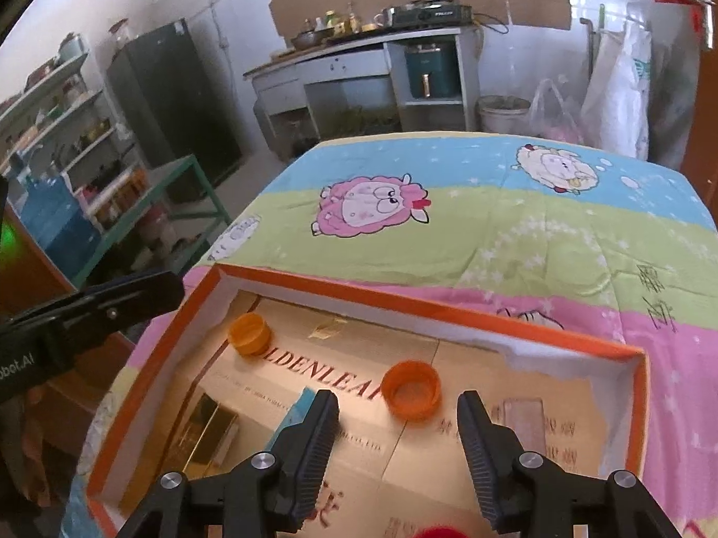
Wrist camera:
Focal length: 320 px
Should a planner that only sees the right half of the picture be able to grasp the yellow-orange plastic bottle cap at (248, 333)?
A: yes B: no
B
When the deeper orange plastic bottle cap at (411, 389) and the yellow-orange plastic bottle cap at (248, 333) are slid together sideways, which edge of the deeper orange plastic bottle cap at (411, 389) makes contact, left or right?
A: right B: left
B
